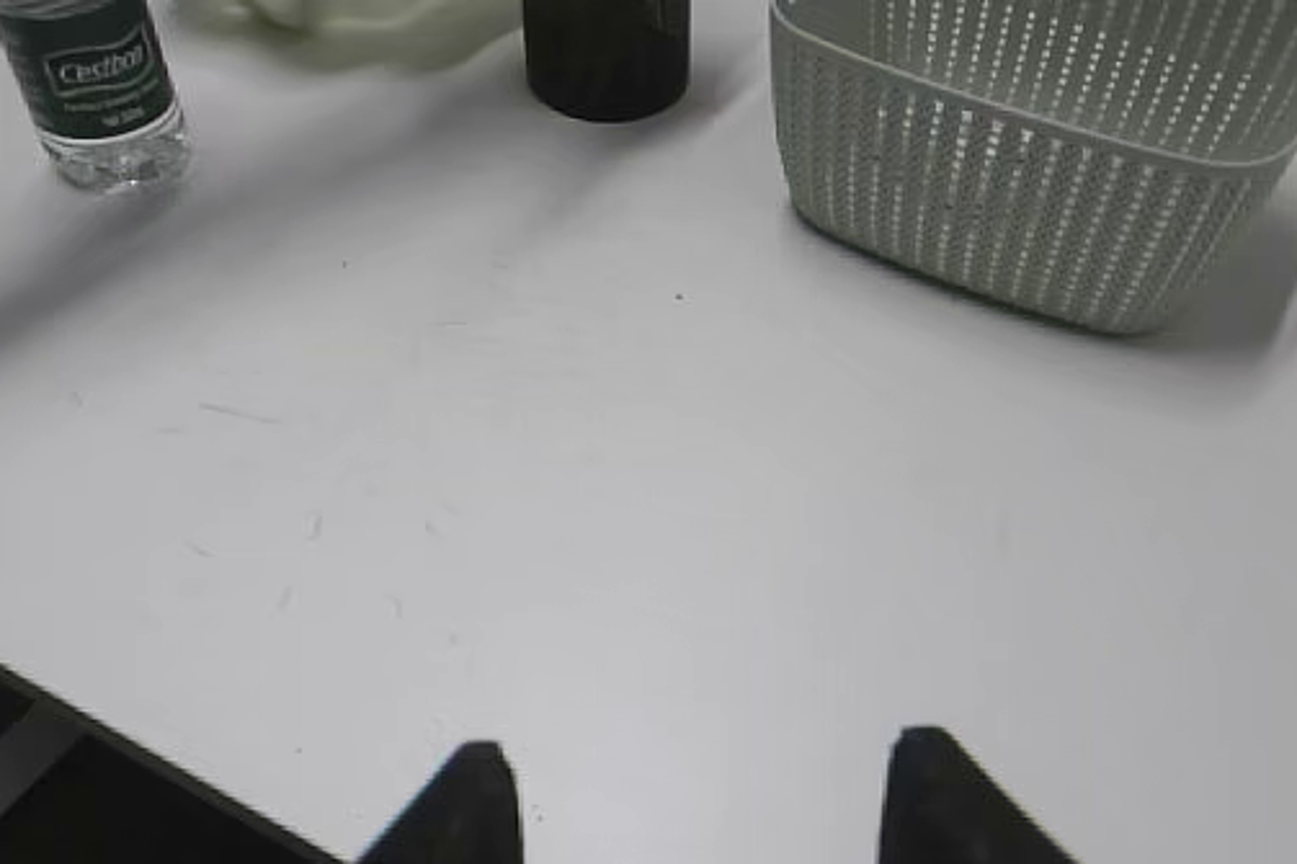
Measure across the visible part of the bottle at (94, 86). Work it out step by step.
True span: about 5.6 cm
Edge pixels: (30, 108), (164, 63)
Span in pixels = sqrt((164 - 30)^2 + (108 - 63)^2) = 141 px
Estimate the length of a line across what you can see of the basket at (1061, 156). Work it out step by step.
True span: about 19.2 cm
Edge pixels: (785, 166), (1285, 166)
Span in pixels = 1285 - 785 = 500 px
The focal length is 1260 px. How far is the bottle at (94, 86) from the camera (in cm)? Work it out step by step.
Depth = focal length * true span / span in pixels = 1260 * 5.6 / 141 = 50.0 cm
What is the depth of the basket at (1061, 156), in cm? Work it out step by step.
Depth = focal length * true span / span in pixels = 1260 * 19.2 / 500 = 48.4 cm
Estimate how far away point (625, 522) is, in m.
0.444
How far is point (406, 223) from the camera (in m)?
0.545
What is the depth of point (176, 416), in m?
0.470
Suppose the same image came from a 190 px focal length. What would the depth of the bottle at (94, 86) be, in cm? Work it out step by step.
Depth = focal length * true span / span in pixels = 190 * 5.6 / 141 = 7.5 cm
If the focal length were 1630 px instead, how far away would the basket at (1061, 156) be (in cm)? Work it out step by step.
Depth = focal length * true span / span in pixels = 1630 * 19.2 / 500 = 62.6 cm
